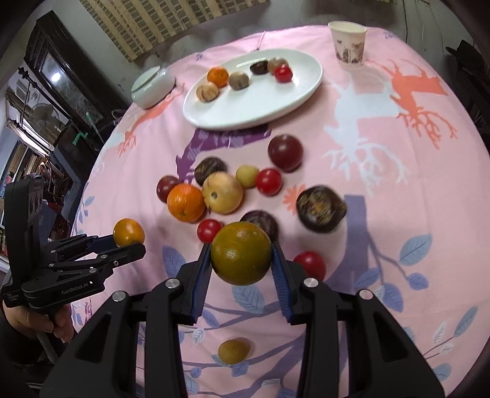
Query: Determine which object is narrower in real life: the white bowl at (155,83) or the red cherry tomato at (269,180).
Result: The red cherry tomato
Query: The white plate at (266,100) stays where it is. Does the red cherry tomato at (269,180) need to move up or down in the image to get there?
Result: Up
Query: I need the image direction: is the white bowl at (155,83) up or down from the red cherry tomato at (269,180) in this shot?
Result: Up
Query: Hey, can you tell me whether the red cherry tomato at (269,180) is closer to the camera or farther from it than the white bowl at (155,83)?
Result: Closer
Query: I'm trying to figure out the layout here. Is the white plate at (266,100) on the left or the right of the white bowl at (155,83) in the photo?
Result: Right
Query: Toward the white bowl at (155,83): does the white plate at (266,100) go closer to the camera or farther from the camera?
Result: Farther
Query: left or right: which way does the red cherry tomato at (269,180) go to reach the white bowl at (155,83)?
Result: Left
